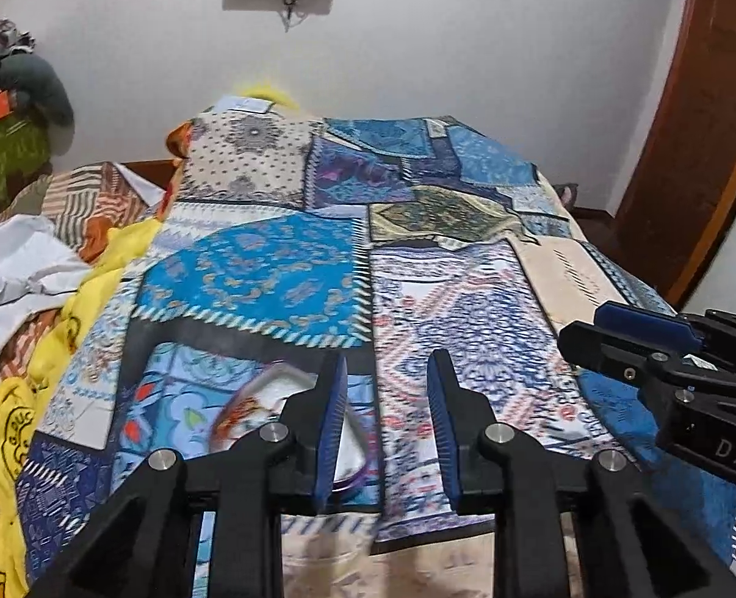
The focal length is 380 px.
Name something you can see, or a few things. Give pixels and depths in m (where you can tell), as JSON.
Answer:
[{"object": "jewelry dish", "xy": [260, 412], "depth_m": 0.230}, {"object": "wooden door", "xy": [722, 88]}]

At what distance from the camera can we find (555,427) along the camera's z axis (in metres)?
0.219

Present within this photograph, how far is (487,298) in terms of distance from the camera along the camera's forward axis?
32.4 centimetres

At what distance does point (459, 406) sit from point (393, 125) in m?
0.885

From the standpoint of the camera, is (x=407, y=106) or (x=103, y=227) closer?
(x=103, y=227)

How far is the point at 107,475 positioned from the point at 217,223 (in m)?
0.413

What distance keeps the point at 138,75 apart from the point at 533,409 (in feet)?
5.287

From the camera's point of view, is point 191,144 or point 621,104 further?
point 621,104

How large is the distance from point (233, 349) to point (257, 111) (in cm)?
52.4

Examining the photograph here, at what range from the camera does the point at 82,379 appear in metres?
0.254

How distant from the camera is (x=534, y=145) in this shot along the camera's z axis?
1633mm

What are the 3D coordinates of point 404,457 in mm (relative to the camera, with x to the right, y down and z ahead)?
(22, 101, 224)

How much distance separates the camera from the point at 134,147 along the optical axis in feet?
4.143

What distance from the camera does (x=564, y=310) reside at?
33.0cm

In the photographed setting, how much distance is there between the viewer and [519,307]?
317mm

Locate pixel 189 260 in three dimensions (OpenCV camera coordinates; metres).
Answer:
(-0.173, -0.034, 0.332)

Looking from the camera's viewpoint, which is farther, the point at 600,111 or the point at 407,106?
the point at 600,111

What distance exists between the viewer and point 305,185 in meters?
0.616
